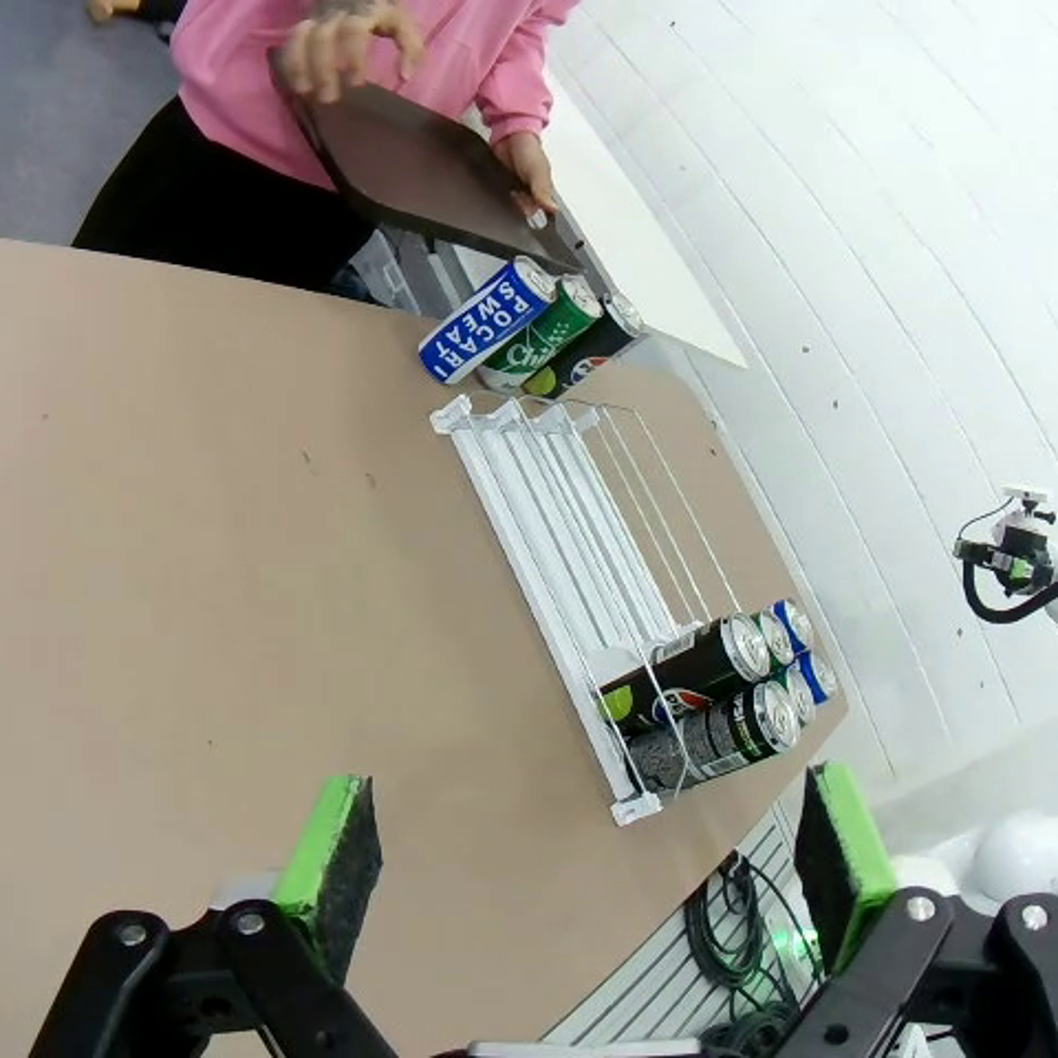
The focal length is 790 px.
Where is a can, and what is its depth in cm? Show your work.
Position in the image: (512, 298)
Edge pixels: (430, 373), (543, 271)
Apparent span = √((543 - 430)² + (373 - 271)²) = 152 px
True span ≈ 13.9 cm
Depth = focal length × true span / apparent span = 790 × 13.9 / 152 = 72.2 cm
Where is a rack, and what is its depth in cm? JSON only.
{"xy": [576, 486], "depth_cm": 80.7}
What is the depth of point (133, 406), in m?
0.463
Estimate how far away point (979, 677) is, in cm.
175.3
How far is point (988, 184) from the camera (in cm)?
161.1
